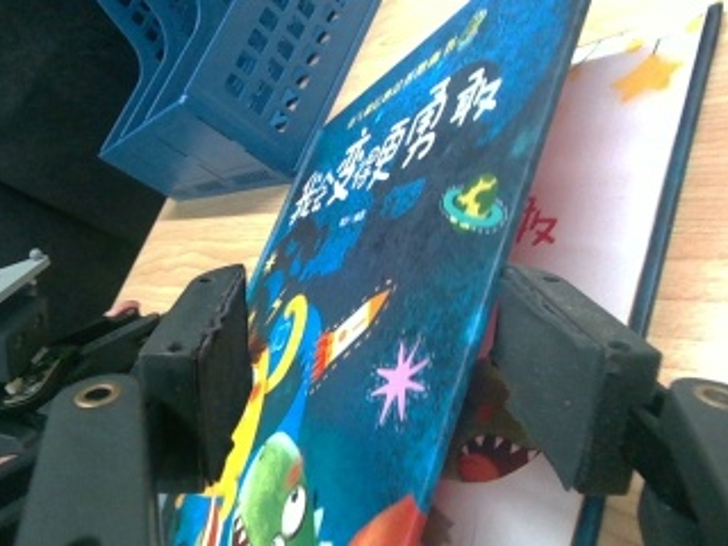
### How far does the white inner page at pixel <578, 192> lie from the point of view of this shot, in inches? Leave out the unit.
6.6

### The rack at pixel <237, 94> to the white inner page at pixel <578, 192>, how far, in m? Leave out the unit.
0.212

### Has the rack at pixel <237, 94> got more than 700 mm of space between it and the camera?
No.

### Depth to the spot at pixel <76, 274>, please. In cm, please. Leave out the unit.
113.0

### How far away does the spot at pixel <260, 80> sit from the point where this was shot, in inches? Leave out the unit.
12.0

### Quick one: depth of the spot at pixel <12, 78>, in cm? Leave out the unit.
102.4

